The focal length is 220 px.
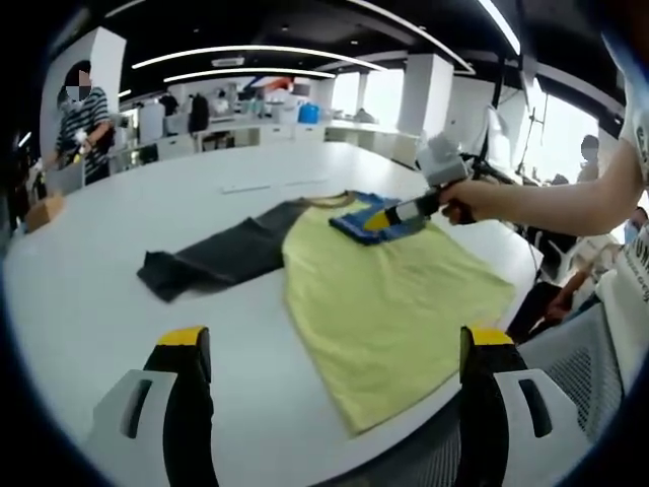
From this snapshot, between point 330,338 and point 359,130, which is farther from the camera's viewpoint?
point 359,130

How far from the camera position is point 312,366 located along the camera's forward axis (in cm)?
18.5

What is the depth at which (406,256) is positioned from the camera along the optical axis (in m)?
0.349

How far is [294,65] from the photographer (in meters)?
4.867

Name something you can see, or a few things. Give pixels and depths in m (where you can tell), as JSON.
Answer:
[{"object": "blue sleeve", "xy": [370, 216]}, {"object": "grey mesh chair", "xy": [583, 375]}, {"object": "yellow shirt", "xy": [390, 293], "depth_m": 0.276}, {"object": "white table", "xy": [91, 304]}]

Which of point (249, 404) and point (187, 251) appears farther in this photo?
point (187, 251)

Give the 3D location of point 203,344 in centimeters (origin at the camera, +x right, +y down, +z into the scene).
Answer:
(-6.1, 4.9, 7.9)

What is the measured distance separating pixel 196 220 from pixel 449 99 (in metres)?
5.337

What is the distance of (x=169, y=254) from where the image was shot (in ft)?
0.829

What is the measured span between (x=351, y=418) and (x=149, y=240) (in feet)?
1.411

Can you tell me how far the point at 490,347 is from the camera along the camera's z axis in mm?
71

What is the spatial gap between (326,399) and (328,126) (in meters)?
2.736

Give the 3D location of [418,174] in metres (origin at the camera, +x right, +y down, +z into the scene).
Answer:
(0.353, -0.277, 0.825)

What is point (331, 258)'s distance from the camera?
0.324 meters

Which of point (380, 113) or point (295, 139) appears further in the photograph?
point (380, 113)

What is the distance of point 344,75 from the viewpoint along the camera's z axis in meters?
5.152

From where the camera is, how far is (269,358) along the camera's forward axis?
0.609 ft

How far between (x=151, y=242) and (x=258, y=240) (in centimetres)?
22.2
